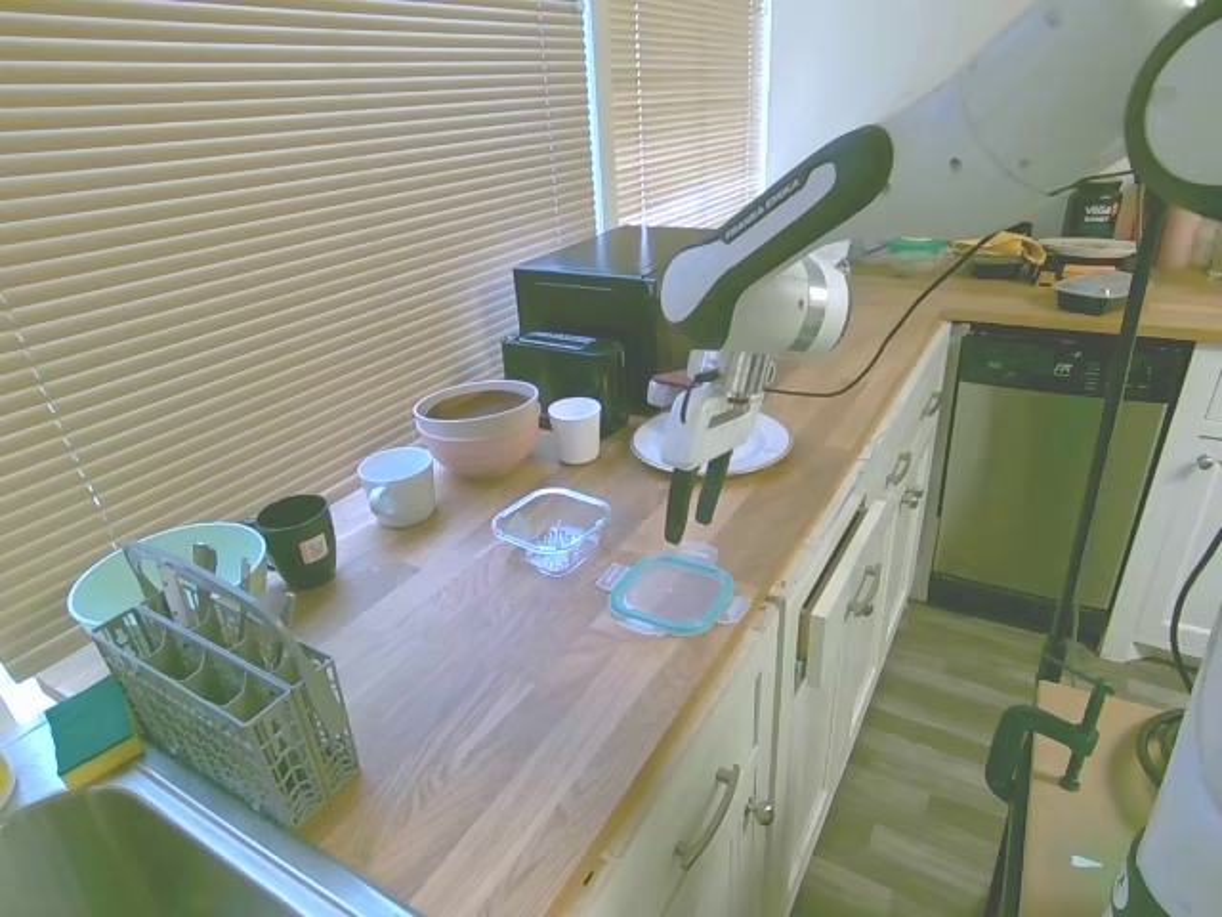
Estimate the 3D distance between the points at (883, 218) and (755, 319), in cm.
15.6
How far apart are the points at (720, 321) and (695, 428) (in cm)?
13.2
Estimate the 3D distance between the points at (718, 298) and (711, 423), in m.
0.182
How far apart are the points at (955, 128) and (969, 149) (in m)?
0.016
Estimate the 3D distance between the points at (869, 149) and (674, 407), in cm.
31.2
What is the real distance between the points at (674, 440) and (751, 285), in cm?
19.4
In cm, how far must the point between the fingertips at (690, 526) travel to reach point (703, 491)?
5.1
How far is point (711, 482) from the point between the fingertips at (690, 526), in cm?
6.1
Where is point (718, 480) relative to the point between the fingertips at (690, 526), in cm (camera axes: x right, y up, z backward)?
3.5, 5.3, -1.6
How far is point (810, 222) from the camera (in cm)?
54.3
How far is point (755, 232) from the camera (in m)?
0.589
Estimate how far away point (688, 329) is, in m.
0.659
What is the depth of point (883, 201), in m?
0.513
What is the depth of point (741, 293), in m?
0.623
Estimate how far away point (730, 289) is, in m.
0.617
